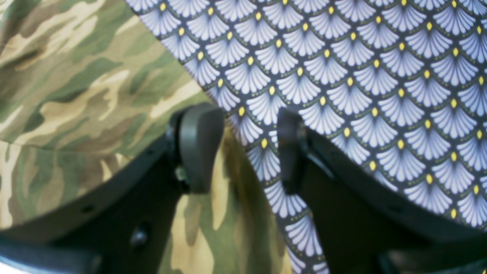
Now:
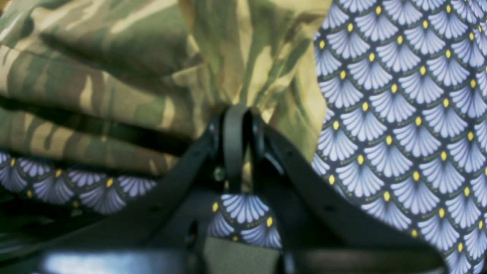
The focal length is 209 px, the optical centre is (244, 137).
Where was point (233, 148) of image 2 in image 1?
moved
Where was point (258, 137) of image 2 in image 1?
on the gripper
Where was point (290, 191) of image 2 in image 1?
on the gripper
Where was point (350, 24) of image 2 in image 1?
out of view
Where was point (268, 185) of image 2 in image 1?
on the gripper
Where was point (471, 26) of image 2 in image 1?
out of view
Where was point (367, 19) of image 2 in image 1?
out of view
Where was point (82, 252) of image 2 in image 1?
on the gripper
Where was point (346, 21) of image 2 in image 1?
out of view
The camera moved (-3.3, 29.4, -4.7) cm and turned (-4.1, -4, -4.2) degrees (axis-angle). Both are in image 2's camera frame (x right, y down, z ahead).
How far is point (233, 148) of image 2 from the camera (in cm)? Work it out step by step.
Same point in image 1: it moved, so can't triangulate
Depth: about 9.1 cm
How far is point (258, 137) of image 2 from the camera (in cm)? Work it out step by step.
Same point in image 1: it moves with the camera, so can't triangulate
Depth: about 9.2 cm
